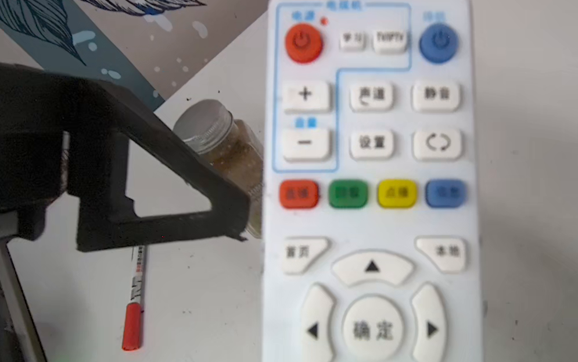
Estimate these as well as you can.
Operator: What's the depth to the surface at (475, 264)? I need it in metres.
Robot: ~0.075 metres
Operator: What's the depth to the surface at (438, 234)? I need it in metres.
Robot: ~0.077 metres
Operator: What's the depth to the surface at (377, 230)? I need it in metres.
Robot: ~0.079 metres
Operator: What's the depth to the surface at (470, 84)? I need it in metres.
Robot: ~0.082 metres
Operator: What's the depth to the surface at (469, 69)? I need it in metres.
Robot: ~0.083 metres
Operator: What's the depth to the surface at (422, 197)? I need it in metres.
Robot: ~0.079 metres
